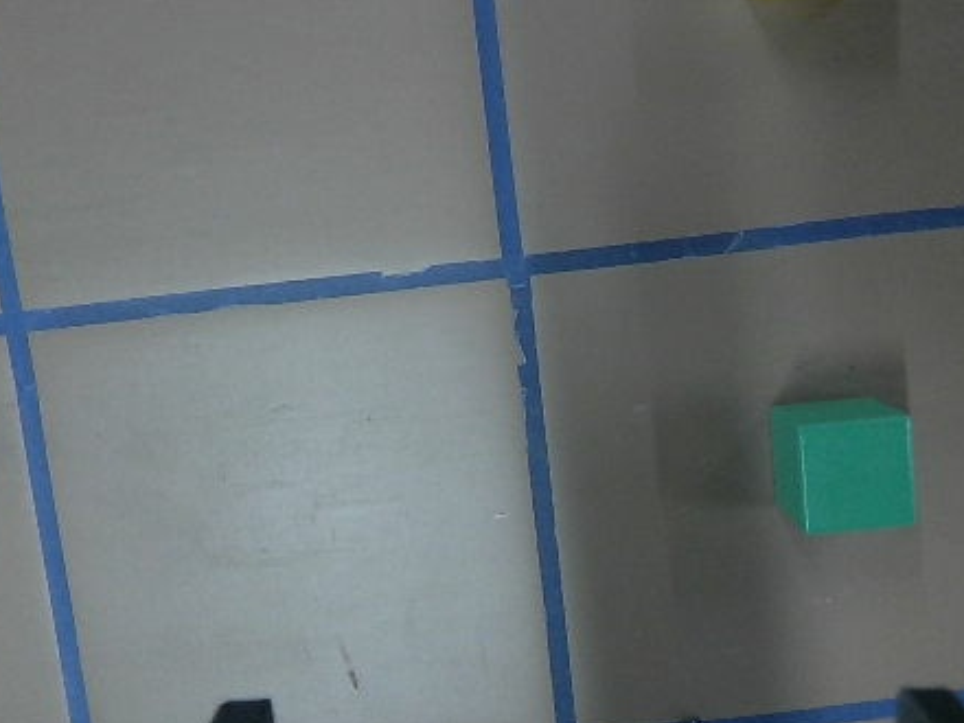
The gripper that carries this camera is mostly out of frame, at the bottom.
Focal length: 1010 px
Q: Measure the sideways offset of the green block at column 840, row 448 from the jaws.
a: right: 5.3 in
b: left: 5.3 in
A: a
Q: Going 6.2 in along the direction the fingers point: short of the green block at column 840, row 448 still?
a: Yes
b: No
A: a
